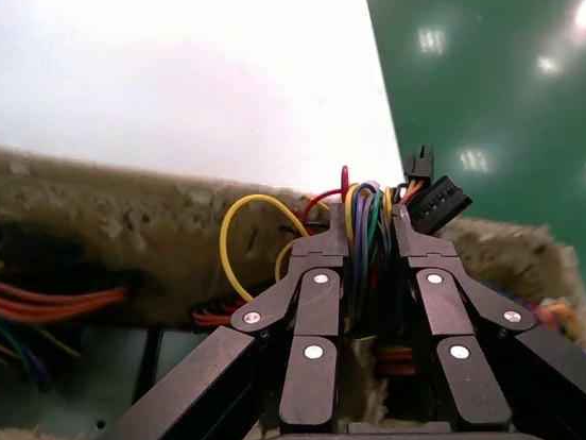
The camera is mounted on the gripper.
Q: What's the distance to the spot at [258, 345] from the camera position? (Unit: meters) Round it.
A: That's 0.10 m.
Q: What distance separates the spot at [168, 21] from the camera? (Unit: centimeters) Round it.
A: 62 cm.
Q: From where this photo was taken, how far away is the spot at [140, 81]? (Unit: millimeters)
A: Its depth is about 563 mm.
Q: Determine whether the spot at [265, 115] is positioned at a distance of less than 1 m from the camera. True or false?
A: True
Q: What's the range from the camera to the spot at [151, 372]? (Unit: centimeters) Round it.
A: 25 cm or so.
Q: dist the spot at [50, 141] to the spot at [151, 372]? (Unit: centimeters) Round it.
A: About 34 cm.
